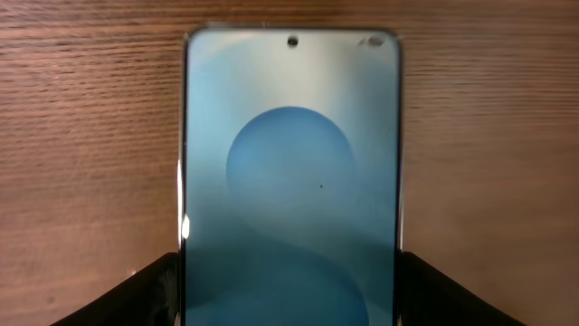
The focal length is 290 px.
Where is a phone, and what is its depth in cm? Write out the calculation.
Location: (290, 155)
Endpoints: (180, 176), (400, 178)
Span in the image = √((400 − 180)² + (178 − 176)²) = 220 px
Actual span ≈ 6.8 cm
Depth = focal length × actual span ÷ span in the image = 290 × 6.8 ÷ 220 = 9.0 cm
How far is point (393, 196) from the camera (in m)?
0.092
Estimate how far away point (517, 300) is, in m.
0.190
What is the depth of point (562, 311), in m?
0.205
